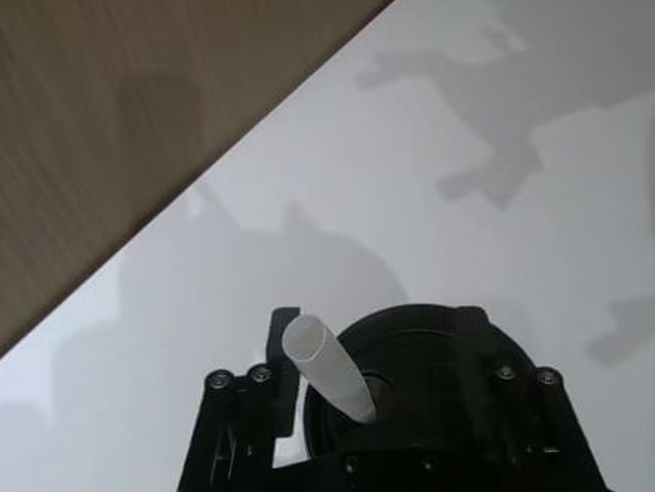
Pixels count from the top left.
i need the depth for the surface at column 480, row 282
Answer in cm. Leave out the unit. 36.9
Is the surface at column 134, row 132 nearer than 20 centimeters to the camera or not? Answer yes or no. No
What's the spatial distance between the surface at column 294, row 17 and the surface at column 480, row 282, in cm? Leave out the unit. 25.9
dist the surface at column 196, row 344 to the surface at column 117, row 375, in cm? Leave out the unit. 4.6
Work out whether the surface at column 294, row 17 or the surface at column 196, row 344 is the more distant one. surface at column 294, row 17
